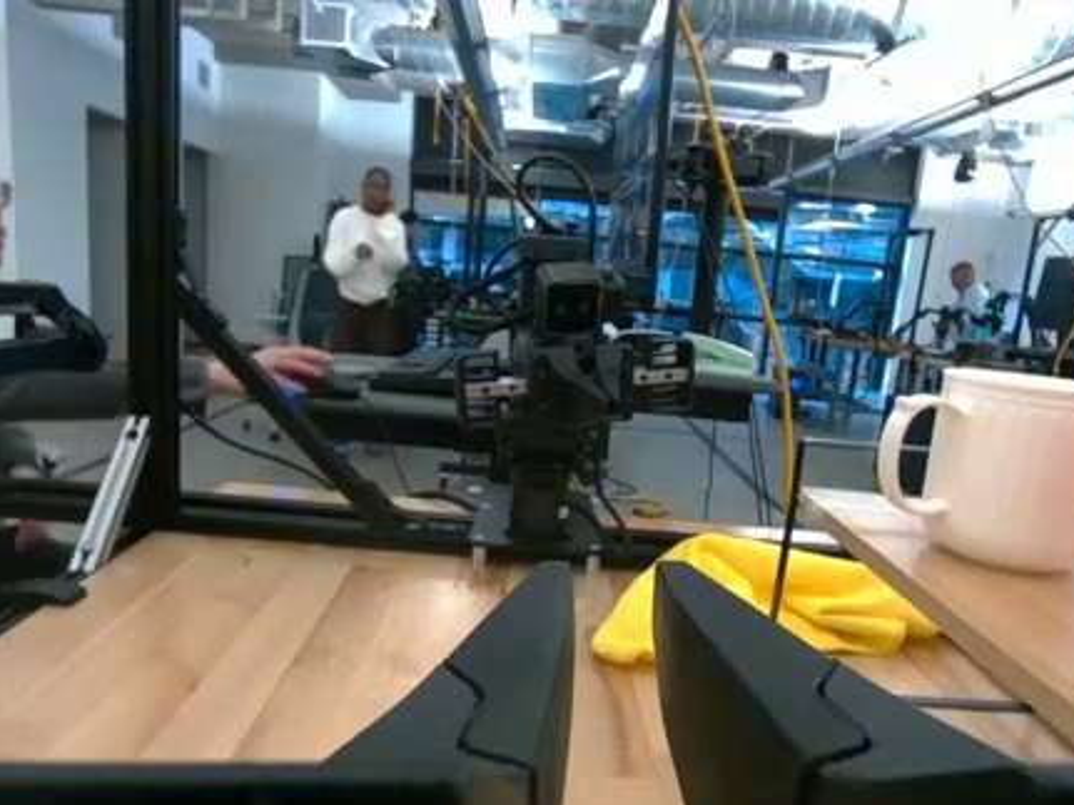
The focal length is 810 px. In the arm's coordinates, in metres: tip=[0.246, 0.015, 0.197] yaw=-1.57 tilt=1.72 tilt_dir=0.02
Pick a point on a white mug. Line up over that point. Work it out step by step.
White mug: pixel (1032, 432)
Going straight down, the gripper lands: below the image
Error right in the image ≈ 0.213 m
Error up in the image ≈ 0.259 m
Image right, in the arm's axes = (cos(yaw), sin(yaw)) = (cos(-1.57), sin(-1.57)) = (0.001, -1.000)
Image up, in the arm's axes = (-sin(yaw), cos(yaw)) = (1.000, 0.001)
Move = error right × image right + error up × image up = 0.213 × (0.001, -1.000) + 0.259 × (1.000, 0.001) = (0.259, -0.213) m
Goal = tip + move = (0.246, 0.015) + (0.259, -0.213) = (0.505, -0.198) m
Distance to move = √(0.259² + (-0.213)²) = 0.335 m
Lined up to begin with (within 0.02 m)? 0.335 ≥ 0.02, so no
